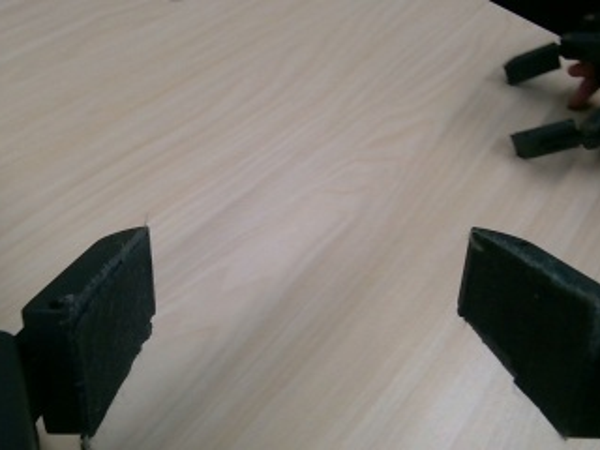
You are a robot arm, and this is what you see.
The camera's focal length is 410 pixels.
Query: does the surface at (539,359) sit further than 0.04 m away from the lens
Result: yep
